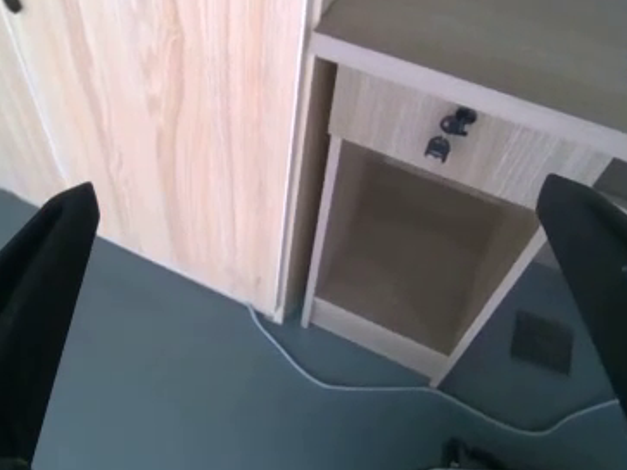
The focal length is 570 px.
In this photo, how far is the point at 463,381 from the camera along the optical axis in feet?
3.98

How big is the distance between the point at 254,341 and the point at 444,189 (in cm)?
54.3

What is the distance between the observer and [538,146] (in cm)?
62.6

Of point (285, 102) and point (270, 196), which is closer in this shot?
point (285, 102)

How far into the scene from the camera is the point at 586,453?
1.17 m

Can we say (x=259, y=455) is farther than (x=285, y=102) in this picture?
Yes

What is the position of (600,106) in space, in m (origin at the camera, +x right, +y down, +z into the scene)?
(0.285, -0.129, 0.592)

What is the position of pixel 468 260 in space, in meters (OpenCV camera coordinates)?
(0.319, 0.053, 1.215)

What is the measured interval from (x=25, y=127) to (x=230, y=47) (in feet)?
1.70

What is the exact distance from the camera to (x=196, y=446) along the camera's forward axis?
105.9 centimetres

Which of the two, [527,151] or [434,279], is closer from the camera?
[527,151]

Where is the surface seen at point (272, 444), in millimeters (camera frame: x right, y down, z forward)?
(-82, 400, 1082)

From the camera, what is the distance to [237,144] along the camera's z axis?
0.77m

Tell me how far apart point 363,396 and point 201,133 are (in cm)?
65.6

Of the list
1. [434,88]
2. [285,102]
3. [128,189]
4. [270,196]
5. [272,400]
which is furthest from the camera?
[272,400]

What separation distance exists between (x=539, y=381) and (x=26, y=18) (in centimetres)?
116.5

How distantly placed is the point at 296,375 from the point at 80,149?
0.61m

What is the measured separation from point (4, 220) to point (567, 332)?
4.333ft

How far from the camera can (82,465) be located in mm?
1008

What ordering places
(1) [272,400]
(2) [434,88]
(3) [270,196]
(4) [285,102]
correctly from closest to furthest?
(2) [434,88] → (4) [285,102] → (3) [270,196] → (1) [272,400]

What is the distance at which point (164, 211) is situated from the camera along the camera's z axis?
98.1cm

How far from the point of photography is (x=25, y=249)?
3.95 inches

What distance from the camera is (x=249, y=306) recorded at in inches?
48.52
